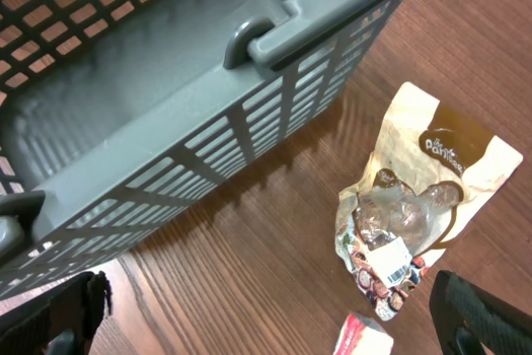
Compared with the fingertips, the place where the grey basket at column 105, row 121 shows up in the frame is higher.
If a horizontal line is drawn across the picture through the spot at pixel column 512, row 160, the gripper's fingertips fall below it.
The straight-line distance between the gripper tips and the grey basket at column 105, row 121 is 13.7 in.
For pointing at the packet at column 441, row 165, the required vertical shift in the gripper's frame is down.
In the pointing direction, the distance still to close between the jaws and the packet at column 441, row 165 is 9.2 in.
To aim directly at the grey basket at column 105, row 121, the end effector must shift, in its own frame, down.
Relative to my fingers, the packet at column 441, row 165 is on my right.
